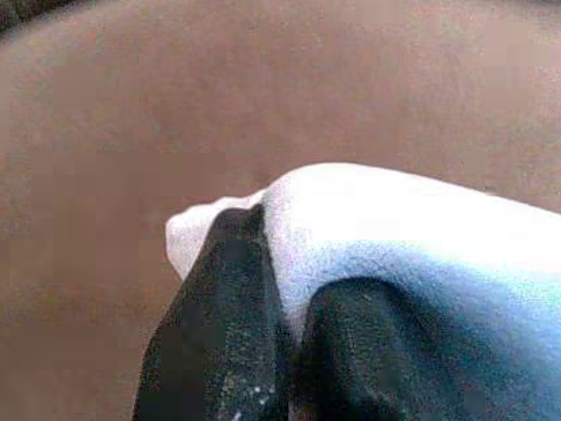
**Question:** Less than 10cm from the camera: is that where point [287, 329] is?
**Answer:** Yes

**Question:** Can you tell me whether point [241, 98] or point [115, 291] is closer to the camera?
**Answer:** point [115, 291]

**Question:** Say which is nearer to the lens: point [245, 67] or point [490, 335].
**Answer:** point [490, 335]

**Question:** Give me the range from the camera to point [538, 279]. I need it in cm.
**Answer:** 7.4

